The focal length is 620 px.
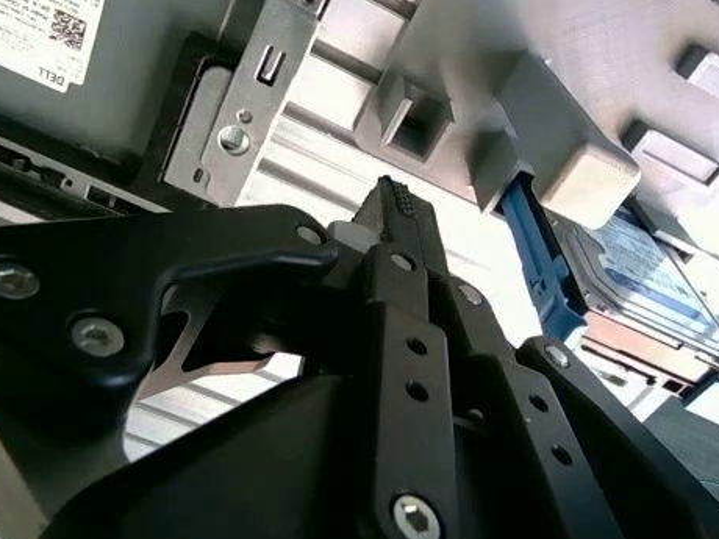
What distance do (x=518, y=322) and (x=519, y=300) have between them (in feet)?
0.060

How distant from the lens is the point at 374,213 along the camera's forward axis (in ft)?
0.486

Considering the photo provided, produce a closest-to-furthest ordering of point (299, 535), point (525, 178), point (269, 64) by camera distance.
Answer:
point (299, 535), point (269, 64), point (525, 178)

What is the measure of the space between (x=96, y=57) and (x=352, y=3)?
0.174 metres

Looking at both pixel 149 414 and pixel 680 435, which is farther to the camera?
pixel 680 435

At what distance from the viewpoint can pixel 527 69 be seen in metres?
0.320

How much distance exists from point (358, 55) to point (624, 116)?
0.503 ft

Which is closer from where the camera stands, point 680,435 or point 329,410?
point 329,410

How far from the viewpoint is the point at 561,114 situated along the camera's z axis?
25.1 centimetres

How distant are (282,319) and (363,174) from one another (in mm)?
278

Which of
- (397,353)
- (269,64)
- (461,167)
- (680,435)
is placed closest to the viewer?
(397,353)

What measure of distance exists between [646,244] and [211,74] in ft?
0.823

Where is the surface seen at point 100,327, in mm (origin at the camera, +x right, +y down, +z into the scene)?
(-31, 7, 75)

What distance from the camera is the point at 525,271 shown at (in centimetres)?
28.6

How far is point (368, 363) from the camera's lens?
87 millimetres

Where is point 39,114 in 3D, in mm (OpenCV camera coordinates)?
(-106, -51, 201)

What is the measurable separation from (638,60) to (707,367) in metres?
0.171

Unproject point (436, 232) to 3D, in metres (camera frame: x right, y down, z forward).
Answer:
(0.018, -0.009, 0.145)

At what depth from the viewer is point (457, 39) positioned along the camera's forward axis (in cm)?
33.0

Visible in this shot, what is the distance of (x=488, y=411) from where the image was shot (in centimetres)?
9.6

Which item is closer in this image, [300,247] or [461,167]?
[300,247]

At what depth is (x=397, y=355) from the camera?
89mm

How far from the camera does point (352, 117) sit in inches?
14.21
